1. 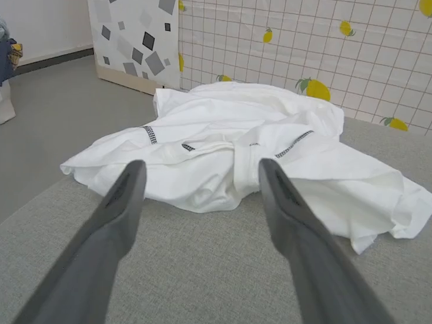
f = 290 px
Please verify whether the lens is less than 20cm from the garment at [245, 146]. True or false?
False.
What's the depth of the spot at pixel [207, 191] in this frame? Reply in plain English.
I'd estimate 27.6cm.
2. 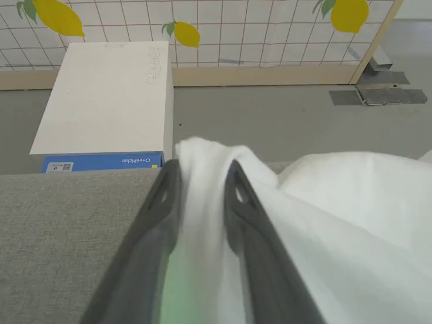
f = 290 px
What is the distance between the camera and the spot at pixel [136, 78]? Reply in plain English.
It's 55.2cm away.
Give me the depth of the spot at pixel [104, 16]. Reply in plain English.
Its depth is about 55.2cm.
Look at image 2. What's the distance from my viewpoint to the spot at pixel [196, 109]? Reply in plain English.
71.5cm, roughly.
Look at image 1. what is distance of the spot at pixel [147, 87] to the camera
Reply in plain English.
About 136.8cm.
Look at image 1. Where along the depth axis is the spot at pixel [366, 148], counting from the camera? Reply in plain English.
I'd estimate 39.8cm.
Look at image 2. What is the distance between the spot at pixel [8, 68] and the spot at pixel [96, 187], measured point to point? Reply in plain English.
Around 65.0cm, point to point.
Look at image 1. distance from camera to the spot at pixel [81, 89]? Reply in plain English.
About 142.8cm.
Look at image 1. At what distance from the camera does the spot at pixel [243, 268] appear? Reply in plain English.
Looks like 24.1cm.
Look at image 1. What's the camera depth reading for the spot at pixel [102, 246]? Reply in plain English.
The depth is 7.4cm.
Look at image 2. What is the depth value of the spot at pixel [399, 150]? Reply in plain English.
Roughly 67.9cm.
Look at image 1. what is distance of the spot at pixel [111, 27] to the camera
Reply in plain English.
About 128.6cm.
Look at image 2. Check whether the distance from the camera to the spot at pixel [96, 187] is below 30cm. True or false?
True.
